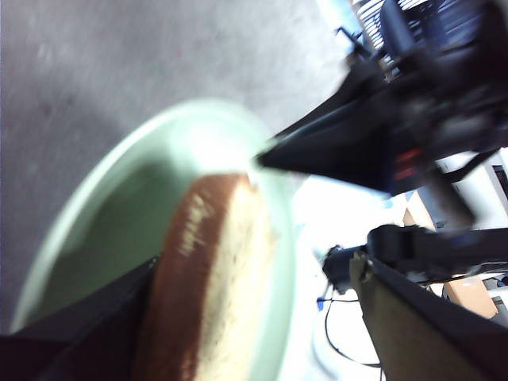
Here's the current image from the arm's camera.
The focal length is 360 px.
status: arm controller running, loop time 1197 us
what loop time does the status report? 1197 us
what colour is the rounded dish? it's a pale green.
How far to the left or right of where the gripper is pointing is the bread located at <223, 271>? The side-to-side move that centers the gripper on the bread located at <223, 271> is 10 mm left.
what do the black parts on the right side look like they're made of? plastic or metal
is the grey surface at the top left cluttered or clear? it's clear, with nothing sitting on that part.
